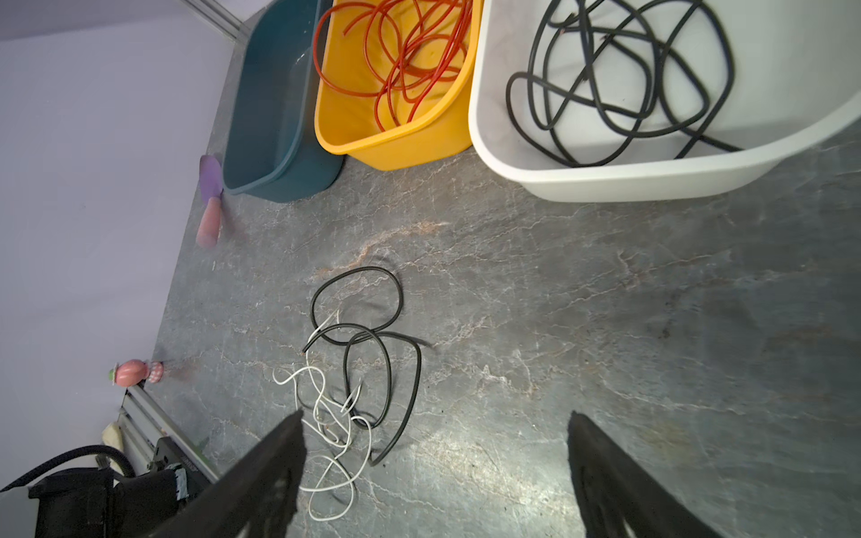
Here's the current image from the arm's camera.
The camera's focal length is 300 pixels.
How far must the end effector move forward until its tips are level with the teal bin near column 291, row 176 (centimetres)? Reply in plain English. Roughly 25.3 cm ahead of the tips.
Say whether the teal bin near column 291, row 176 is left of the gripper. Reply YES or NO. YES
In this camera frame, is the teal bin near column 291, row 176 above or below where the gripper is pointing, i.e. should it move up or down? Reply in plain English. Up from the camera's view.
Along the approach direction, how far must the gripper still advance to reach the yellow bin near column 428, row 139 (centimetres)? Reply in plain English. About 17.9 cm, forward only.
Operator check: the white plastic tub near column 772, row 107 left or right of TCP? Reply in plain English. The white plastic tub near column 772, row 107? right.
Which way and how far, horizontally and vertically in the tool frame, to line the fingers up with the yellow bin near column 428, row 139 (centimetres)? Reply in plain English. Move 0.2 cm to the left and 6.1 cm up.
